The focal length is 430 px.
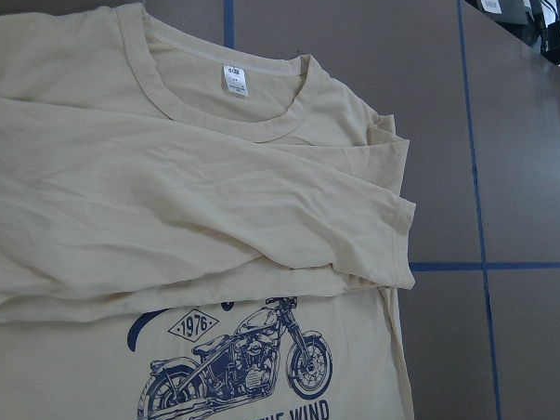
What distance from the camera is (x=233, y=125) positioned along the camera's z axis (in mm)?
355

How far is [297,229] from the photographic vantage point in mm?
375

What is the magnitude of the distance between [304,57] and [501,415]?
0.51 m

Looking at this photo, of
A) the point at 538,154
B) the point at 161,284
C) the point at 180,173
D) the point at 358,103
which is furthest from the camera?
the point at 538,154

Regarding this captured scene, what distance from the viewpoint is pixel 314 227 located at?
0.39 meters

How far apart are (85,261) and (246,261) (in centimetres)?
11.9

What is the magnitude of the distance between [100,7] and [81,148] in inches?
4.00

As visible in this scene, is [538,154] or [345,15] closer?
[345,15]

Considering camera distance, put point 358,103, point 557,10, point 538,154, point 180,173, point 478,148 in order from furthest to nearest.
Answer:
1. point 557,10
2. point 538,154
3. point 478,148
4. point 358,103
5. point 180,173

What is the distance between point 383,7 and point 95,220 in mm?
428

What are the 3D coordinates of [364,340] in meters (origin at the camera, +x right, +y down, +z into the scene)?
(0.081, 0.125, 0.414)

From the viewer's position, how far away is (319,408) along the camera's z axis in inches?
14.46

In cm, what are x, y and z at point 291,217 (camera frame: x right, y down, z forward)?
(1.0, 0.7, 37.4)

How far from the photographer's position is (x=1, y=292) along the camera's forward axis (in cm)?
23.0

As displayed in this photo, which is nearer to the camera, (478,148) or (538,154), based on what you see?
(478,148)

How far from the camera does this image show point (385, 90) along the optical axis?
0.50 m

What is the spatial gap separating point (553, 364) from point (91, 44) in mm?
759

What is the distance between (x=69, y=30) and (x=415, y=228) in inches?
15.37

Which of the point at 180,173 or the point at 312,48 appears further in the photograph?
the point at 312,48

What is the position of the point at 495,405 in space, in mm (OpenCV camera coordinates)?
(273, 248, 550)

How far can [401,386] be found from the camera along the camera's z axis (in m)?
0.44

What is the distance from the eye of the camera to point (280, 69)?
397 mm

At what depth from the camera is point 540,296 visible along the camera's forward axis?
2.224ft
